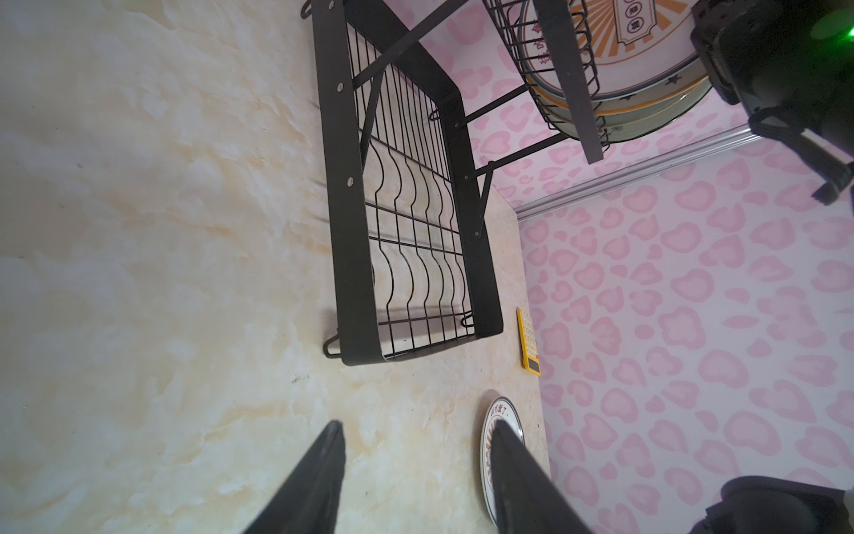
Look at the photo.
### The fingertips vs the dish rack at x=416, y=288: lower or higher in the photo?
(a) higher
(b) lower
(b)

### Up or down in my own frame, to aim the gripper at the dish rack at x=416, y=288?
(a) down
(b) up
(a)

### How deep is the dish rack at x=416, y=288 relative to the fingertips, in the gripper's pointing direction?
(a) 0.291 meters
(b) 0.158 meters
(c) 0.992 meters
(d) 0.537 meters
(a)

